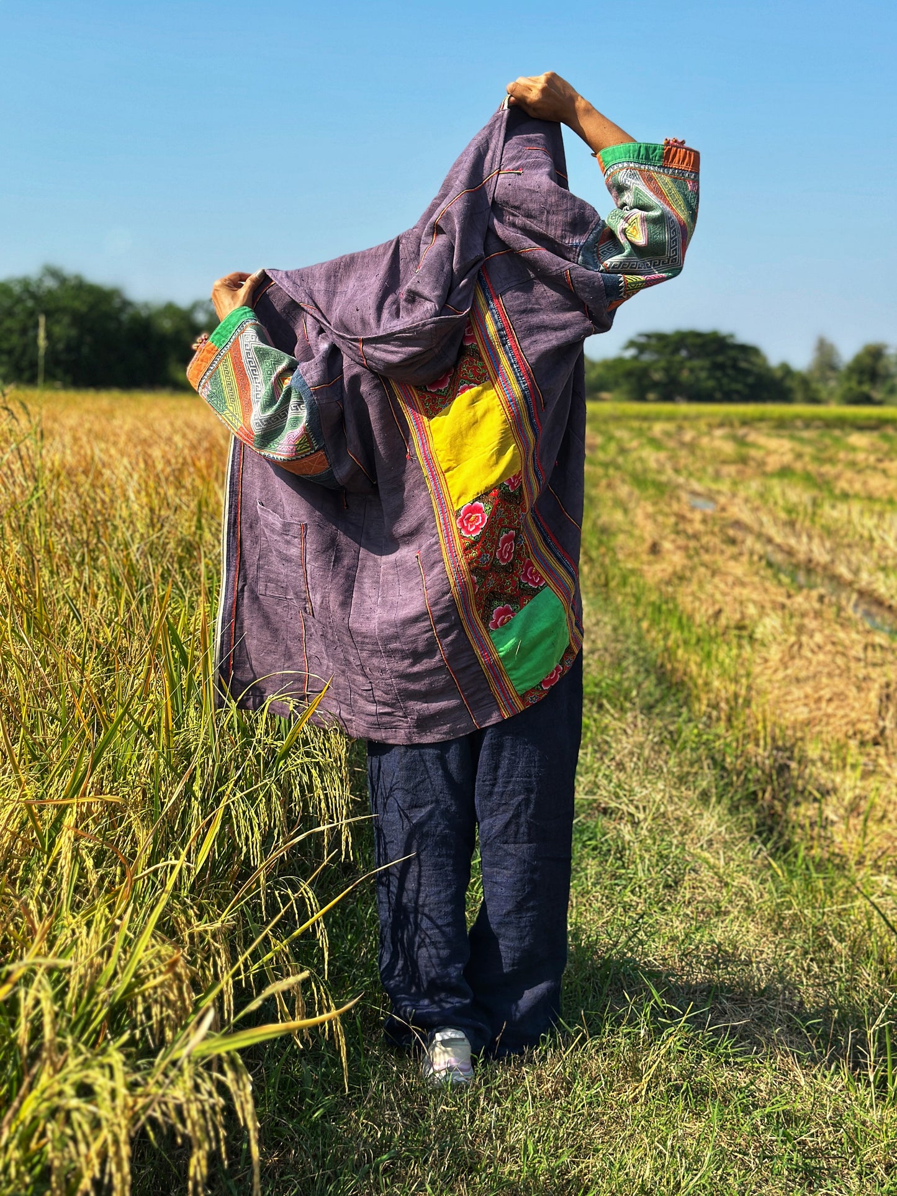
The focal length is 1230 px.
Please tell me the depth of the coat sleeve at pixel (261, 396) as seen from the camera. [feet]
6.4 feet or so.

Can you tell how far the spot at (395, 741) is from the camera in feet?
I'd say 6.8 feet.

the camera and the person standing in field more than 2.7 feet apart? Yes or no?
yes

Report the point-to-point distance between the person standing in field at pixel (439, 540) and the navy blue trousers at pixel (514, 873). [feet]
My estimate is 2.0 feet.

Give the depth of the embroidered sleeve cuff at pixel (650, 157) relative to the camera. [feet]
Somewhere near 6.4 feet.

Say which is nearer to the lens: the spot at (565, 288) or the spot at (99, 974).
That's the spot at (99, 974).

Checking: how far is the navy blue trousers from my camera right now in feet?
It's roughly 6.9 feet from the lens.

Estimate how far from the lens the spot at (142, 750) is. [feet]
6.6 feet, roughly.

